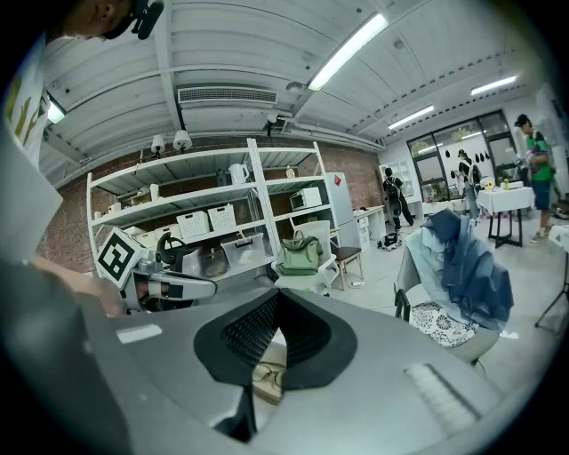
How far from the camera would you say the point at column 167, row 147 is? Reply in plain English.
The point at column 167, row 147 appears at a camera distance of 1.50 m.
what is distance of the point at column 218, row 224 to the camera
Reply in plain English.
The estimated depth of the point at column 218, row 224 from the camera is 1.23 m.
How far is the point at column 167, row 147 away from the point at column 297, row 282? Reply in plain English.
The straight-line distance between the point at column 167, row 147 and the point at column 297, row 282 is 2.52 m.
